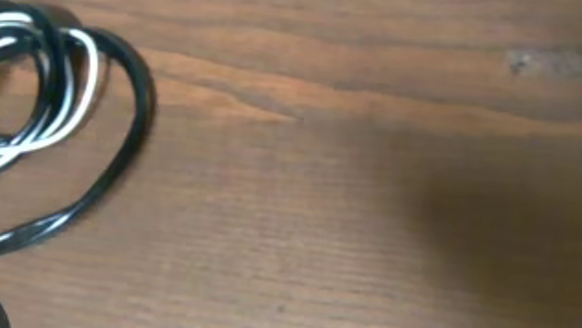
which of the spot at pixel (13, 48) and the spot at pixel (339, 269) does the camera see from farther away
the spot at pixel (13, 48)
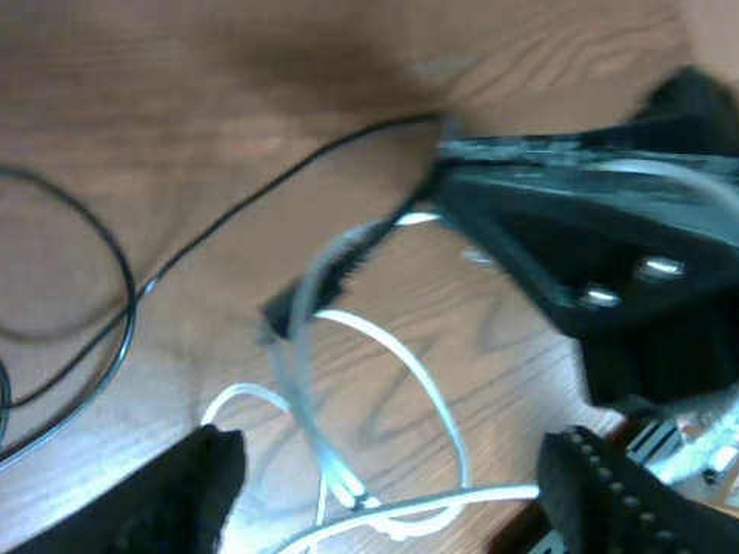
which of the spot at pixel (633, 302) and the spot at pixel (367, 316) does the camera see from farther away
the spot at pixel (367, 316)
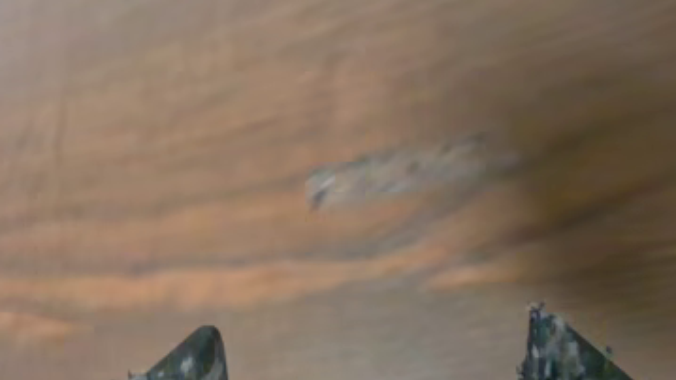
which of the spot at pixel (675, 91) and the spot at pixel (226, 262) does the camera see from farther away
the spot at pixel (226, 262)
